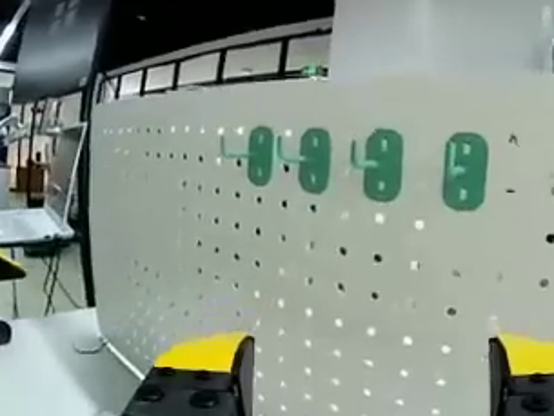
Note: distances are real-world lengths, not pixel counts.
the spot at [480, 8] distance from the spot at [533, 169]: 2848 millimeters
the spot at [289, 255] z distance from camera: 283 millimeters
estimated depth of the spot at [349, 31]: 2800 millimeters
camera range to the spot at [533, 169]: 170 millimeters
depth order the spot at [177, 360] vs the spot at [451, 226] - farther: The spot at [451, 226]
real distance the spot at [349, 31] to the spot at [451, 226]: 2990 millimeters
